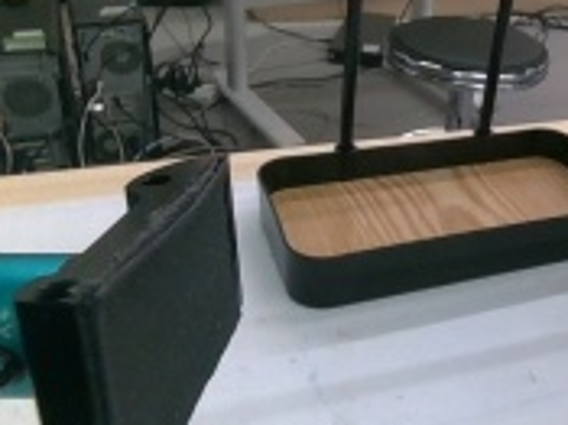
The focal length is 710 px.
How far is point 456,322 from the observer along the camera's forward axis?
0.337m

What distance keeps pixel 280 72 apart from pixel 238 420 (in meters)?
2.103

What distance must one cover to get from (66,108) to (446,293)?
4.329ft

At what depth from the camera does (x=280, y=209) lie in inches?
15.99

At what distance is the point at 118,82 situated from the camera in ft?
5.728

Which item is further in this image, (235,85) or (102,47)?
(235,85)

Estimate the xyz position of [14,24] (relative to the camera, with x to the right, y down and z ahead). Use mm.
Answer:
(-550, -398, 1598)

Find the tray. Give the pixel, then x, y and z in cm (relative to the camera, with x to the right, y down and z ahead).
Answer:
(446, 215), at (9.3, 0.2, 39.7)

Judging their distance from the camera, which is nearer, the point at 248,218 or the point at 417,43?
the point at 248,218

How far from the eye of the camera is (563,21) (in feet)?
9.168

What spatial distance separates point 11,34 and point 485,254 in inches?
55.45

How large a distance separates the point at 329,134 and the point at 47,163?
0.715 m

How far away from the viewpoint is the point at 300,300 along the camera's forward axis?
0.350 m

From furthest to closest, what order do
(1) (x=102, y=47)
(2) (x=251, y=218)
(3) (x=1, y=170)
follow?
(1) (x=102, y=47) > (3) (x=1, y=170) > (2) (x=251, y=218)

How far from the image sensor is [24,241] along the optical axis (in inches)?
15.99

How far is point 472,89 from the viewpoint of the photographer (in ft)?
4.013

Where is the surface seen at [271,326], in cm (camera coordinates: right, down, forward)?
(-0.4, 5.3, 34.2)

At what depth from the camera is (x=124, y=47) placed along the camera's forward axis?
1708 mm
